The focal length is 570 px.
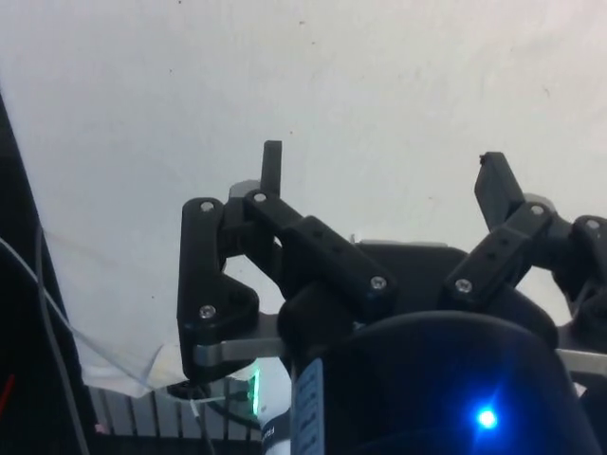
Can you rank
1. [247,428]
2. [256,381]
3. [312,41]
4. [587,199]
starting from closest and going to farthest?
[312,41] < [587,199] < [256,381] < [247,428]

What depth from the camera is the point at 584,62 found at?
0.549 m

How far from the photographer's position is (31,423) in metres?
1.044

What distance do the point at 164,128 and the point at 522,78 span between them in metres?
0.360

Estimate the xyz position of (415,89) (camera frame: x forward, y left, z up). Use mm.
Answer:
(569, -109, 146)

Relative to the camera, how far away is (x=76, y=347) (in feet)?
2.830

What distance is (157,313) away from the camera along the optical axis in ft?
2.656

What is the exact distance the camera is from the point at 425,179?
644 mm

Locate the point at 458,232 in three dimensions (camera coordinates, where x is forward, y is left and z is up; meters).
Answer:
(0.698, -0.185, 0.006)

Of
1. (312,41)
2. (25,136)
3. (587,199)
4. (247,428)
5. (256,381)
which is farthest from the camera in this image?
(247,428)

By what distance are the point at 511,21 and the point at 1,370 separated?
99.4cm

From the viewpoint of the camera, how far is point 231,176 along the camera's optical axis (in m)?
0.644

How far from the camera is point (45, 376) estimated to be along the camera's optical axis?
105.6 centimetres

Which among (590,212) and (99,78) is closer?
(99,78)

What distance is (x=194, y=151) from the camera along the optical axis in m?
0.622

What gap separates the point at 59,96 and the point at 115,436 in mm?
672

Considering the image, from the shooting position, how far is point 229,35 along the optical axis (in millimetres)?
533

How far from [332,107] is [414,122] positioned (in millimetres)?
87

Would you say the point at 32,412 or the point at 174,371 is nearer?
the point at 174,371

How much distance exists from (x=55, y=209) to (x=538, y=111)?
544 millimetres

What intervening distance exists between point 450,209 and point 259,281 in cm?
26.2

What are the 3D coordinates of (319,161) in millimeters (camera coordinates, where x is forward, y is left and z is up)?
(629, -15, 83)
